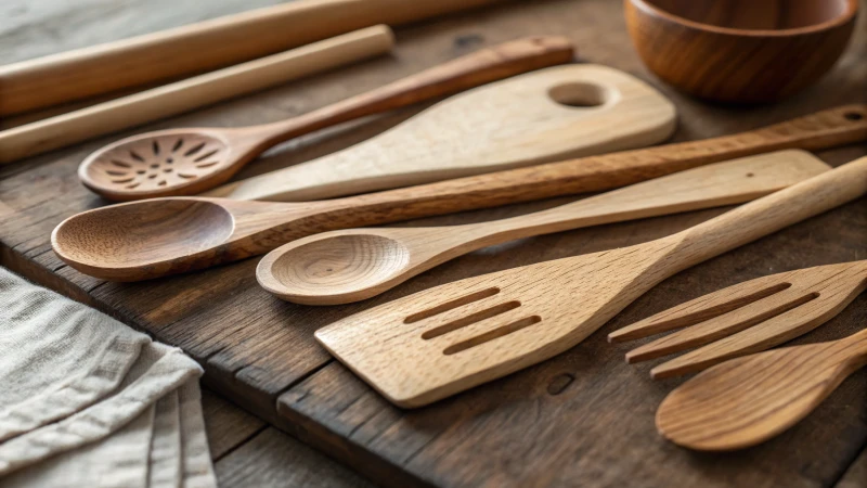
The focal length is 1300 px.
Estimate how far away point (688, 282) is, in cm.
54.5
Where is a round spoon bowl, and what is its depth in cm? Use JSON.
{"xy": [140, 233], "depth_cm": 55.6}
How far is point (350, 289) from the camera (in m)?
0.53
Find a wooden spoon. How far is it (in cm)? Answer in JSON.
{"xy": [438, 245], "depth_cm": 54.6}
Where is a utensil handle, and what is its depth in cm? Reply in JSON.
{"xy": [658, 195], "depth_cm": 58.4}
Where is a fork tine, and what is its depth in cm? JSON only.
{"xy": [722, 325], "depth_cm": 49.7}
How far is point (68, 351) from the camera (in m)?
0.51
